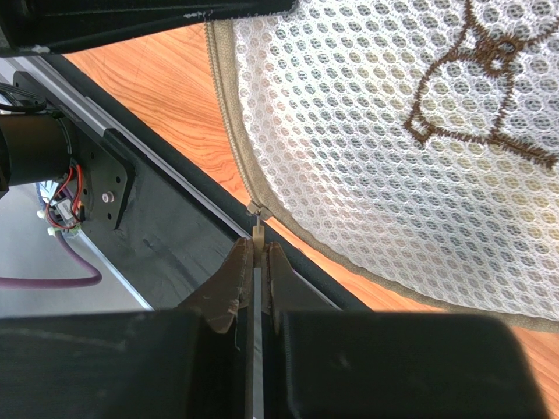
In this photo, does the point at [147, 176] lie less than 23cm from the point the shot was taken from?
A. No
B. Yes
A. No
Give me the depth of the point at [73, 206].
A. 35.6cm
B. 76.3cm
A. 35.6cm
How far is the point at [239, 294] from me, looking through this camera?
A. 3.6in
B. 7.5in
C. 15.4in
A. 3.6in
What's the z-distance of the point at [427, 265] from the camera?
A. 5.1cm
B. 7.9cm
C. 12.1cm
C. 12.1cm
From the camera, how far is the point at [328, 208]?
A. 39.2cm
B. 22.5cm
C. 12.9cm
C. 12.9cm
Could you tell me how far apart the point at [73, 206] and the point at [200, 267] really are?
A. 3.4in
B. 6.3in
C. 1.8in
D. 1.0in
B. 6.3in
